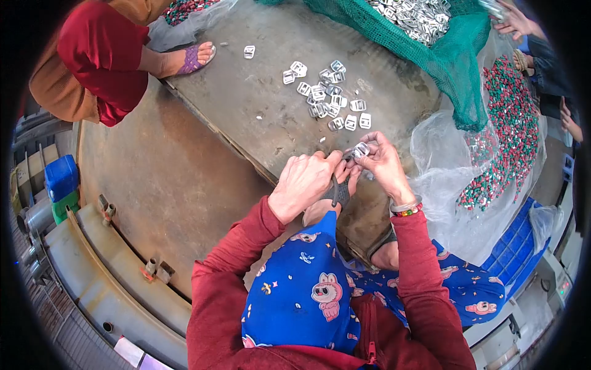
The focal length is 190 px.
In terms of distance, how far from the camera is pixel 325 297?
0.531 ft

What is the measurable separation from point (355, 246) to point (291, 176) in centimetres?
39.7

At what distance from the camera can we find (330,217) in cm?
29.1

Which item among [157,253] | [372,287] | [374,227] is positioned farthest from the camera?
[157,253]

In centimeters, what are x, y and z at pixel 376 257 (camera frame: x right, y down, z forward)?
(23.7, 21.4, 52.2)

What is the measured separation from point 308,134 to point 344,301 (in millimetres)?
381

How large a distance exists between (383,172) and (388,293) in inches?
11.86

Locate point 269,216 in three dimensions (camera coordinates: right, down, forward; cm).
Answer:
(-4.4, 4.2, 27.3)

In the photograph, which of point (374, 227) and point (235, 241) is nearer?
point (235, 241)

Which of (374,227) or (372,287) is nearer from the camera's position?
(372,287)

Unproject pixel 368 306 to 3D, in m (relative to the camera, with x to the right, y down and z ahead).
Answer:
(0.118, 0.201, 0.260)

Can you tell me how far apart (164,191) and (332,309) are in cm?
88.0

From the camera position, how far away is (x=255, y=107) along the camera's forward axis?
1.438ft

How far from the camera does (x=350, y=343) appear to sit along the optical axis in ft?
0.426

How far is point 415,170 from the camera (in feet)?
1.484

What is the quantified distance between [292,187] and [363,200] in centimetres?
29.7

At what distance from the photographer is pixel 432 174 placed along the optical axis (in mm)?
387

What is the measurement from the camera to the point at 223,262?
0.907 ft

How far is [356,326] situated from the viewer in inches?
6.20

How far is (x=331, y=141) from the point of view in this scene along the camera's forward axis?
18.10 inches

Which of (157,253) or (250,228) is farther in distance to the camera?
(157,253)

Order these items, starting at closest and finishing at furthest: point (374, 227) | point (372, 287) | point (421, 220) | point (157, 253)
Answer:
point (421, 220), point (372, 287), point (374, 227), point (157, 253)

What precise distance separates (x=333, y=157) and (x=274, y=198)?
0.374 feet
